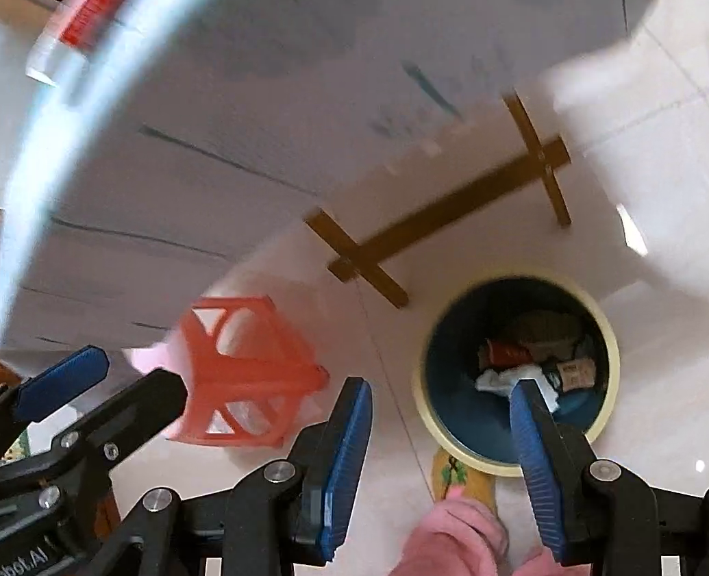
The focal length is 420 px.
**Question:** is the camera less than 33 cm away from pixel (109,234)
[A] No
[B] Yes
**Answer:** B

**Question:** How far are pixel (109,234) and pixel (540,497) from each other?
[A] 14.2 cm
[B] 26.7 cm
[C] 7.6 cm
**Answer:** B

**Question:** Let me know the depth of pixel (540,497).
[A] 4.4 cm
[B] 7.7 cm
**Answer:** B

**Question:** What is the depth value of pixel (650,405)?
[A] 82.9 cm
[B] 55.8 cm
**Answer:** B

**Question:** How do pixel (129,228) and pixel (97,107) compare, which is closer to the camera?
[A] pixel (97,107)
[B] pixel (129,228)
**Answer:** A

